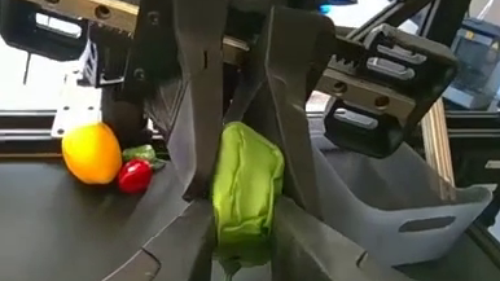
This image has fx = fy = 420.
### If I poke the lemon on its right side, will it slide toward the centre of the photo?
no

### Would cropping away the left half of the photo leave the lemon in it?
no

